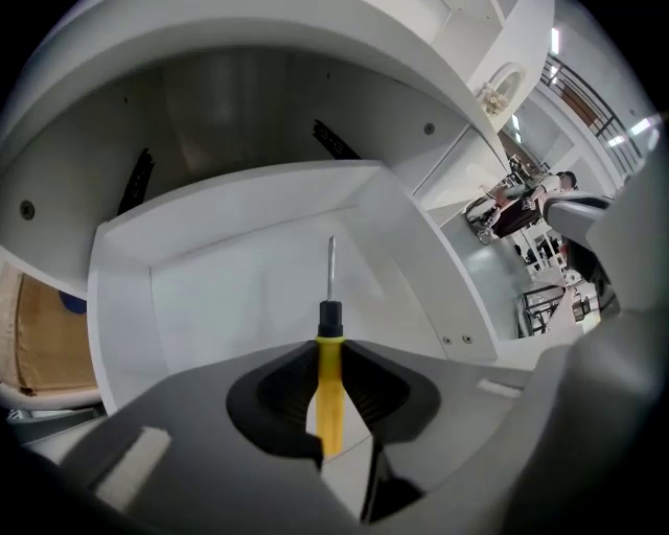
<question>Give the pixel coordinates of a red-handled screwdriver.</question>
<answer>No red-handled screwdriver in view, so I can't say.</answer>
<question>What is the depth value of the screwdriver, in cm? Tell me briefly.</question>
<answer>The screwdriver has a depth from the camera of 10.6 cm.</answer>
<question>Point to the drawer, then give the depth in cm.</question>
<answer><225, 298>, 14.3 cm</answer>
